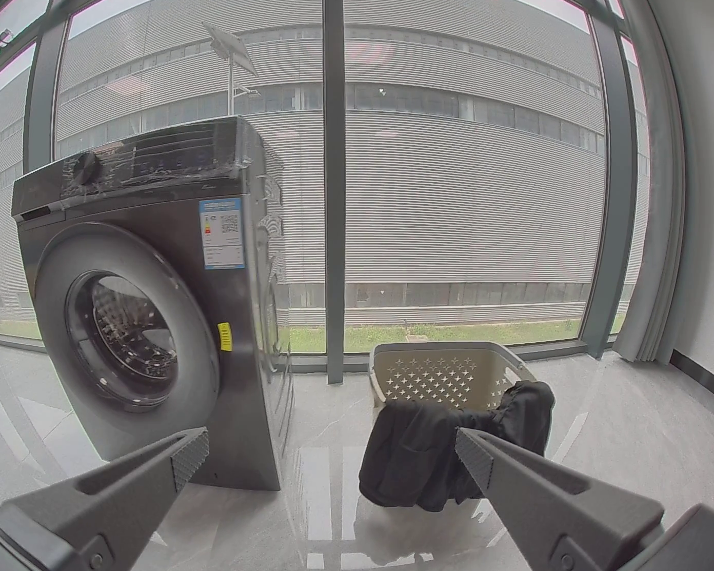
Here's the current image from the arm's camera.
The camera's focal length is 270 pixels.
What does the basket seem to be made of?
The basket seems to be made of plastic.
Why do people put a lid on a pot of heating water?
A lid traps heat, so the water boils sooner.
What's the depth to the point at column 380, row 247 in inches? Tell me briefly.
The z-distance from the camera to the point at column 380, row 247 is 42.1 inches.
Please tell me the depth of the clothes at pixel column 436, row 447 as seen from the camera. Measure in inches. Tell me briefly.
The distance between the lens and the clothes at pixel column 436, row 447 is 16.5 inches.
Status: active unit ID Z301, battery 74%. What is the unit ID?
Z301
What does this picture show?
A two-jawed gripper faces a dark washing machine and a light basket with black cloth hanging over its edge, in front of large windows.
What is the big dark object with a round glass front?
It is a front-loading washing machine.
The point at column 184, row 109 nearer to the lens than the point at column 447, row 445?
Nope.
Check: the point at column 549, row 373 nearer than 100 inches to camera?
Yep.
